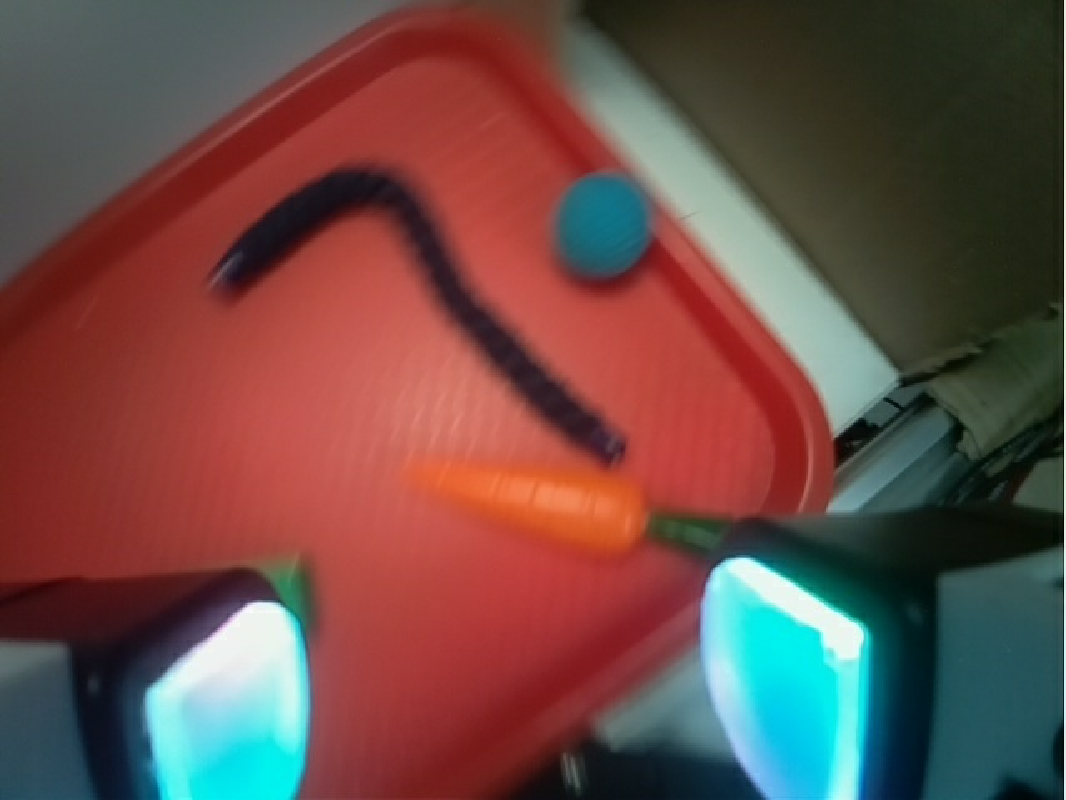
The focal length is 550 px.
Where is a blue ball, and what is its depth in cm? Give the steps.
Pixel: (605, 215)
Edges: (602, 174), (602, 279)
Size in the image = 279 − 174 = 105 px
Actual size ≈ 4.2 cm
Depth = focal length × actual size ÷ size in the image = 550 × 4.2 ÷ 105 = 22.0 cm
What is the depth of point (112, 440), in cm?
23.3
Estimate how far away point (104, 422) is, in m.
0.235
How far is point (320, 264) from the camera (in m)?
0.243
